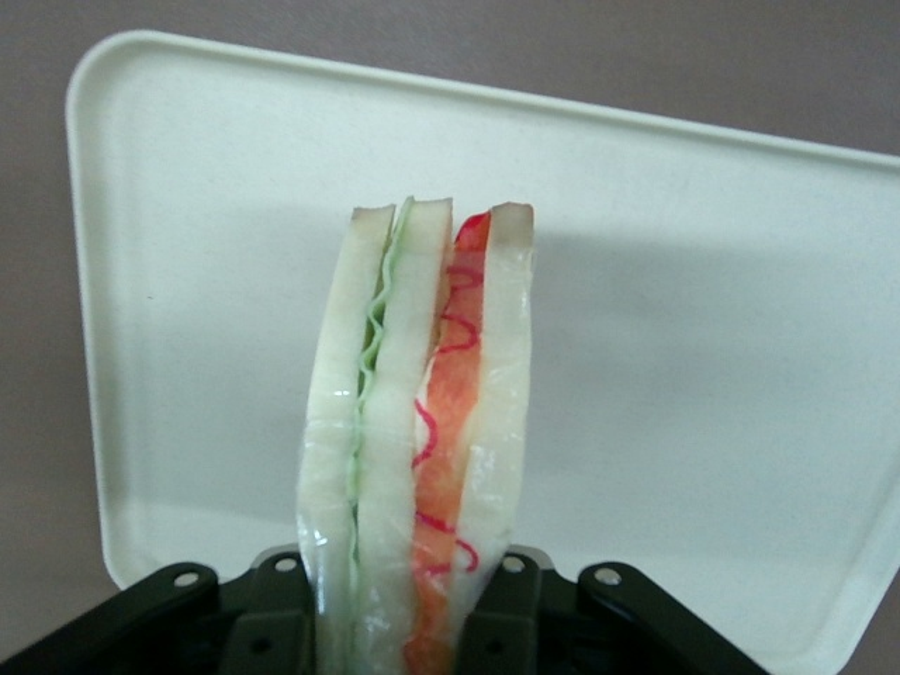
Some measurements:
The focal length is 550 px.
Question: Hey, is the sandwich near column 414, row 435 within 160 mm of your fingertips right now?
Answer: Yes

